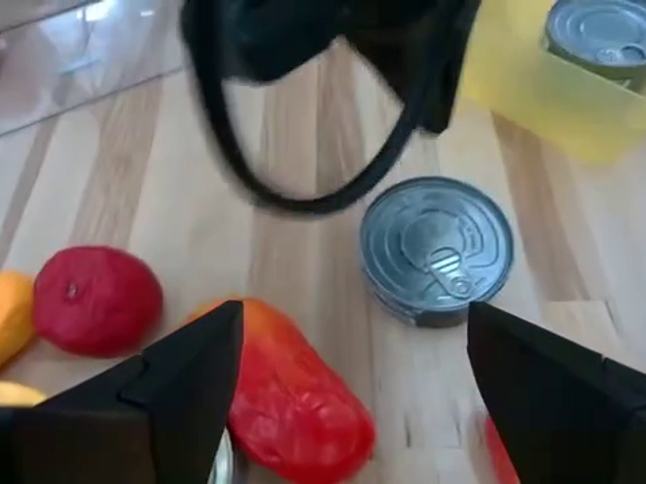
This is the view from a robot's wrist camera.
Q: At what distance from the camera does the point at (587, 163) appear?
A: 11.9 inches.
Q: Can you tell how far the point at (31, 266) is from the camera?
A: 11.8 inches.
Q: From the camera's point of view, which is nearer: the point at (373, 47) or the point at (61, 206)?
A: The point at (373, 47).
